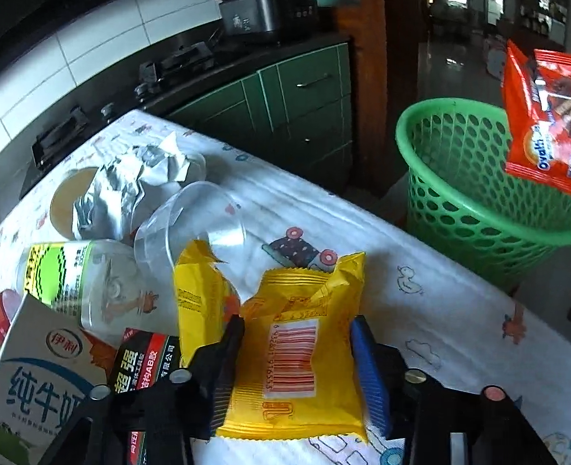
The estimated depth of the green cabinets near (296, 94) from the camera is 81.7 centimetres.
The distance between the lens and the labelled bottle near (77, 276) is 13.3 centimetres.
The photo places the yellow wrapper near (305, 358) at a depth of 9.8 centimetres.
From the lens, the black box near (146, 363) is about 12.4 centimetres away.
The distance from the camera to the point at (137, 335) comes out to 13.6 centimetres.
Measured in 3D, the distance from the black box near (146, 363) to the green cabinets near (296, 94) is 86.4 centimetres.
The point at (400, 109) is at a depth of 104.0 centimetres.
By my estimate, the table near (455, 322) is 12.9 centimetres from the camera.
